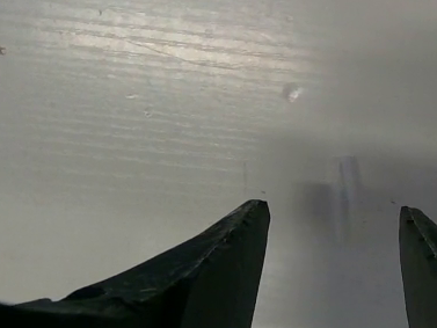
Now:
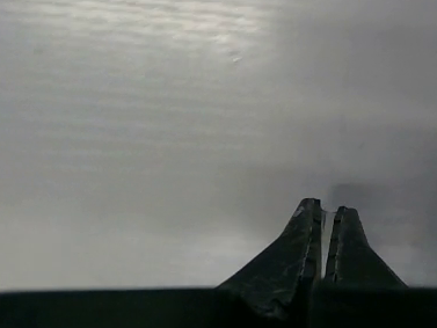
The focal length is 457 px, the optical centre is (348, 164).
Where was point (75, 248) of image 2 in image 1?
[14, 273]
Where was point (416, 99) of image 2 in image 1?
[311, 146]
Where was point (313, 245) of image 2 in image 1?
on the gripper
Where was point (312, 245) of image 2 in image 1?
on the gripper
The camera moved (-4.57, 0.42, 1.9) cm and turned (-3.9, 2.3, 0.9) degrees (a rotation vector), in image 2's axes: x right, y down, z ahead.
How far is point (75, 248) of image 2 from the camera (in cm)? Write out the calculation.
In image 1: (14, 273)
Lens distortion: too large to triangulate
Depth ≈ 16.4 cm
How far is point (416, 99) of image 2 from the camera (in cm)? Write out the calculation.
In image 1: (311, 146)
Lens distortion: small
With the camera's turn undone = (311, 146) rotated by (3.9, -2.3, -0.9) degrees = (292, 115)
Shift in x = 292 - 416 = -124 px
Pixels from centre = 292 - 348 = -56 px
Depth = (focal length * move right - pixels from centre * move ahead) / shift = (457 * (-4.57) - (-56) * 1.9) / (-124) = (-2088.49 - (-106.4)) / (-124) = -1982.09 / (-124) = 16.0 cm
